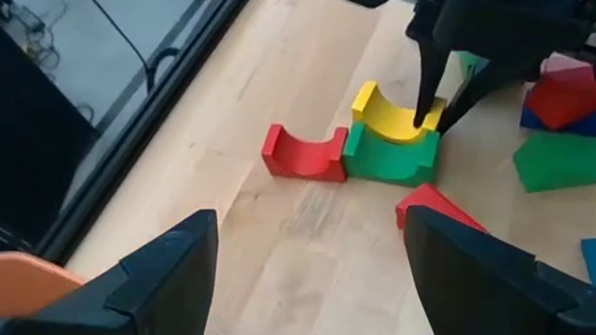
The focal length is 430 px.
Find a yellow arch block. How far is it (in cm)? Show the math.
Position in the image: (387, 119)
Endpoints: (352, 103), (437, 125)
Size in pixels = sqrt((437 - 352)^2 + (125 - 103)^2) = 88 px
Real size ≈ 6.0 cm
Depth = focal length * real size / size in pixels = 430 * 6.0 / 88 = 29.3 cm
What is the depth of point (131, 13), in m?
2.222
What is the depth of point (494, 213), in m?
0.272
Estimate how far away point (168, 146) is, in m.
0.390
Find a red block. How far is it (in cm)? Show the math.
Position in the image: (298, 159)
Endpoints: (261, 151), (342, 154)
Size in pixels = sqrt((342 - 261)^2 + (154 - 151)^2) = 81 px
Real size ≈ 5.9 cm
Depth = focal length * real size / size in pixels = 430 * 5.9 / 81 = 31.3 cm
